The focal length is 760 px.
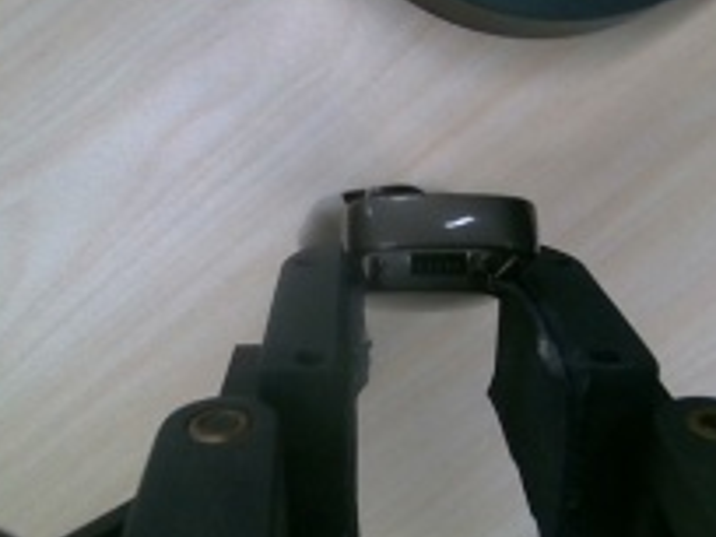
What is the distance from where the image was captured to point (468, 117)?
235 mm

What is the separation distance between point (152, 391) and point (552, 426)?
182 millimetres

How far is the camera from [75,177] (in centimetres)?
23.2

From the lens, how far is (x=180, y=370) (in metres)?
0.240

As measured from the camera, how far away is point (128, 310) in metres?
0.238

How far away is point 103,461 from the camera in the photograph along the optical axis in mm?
243

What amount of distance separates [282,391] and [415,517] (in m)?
0.187

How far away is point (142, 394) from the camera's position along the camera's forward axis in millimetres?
241

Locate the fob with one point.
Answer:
[440,229]

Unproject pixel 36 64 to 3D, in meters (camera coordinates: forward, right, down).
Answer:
(0.228, -0.097, -0.062)

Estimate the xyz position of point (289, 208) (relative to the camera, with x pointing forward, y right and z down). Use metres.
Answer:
(0.236, -0.021, -0.019)

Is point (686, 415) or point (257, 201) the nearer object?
point (686, 415)

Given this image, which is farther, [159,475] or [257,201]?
[257,201]

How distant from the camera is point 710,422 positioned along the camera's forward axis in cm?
7.3

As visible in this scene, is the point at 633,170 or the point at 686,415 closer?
the point at 686,415

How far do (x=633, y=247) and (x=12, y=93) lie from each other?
198 mm

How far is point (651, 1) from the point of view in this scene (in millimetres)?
206

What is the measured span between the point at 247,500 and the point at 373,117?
0.184 metres
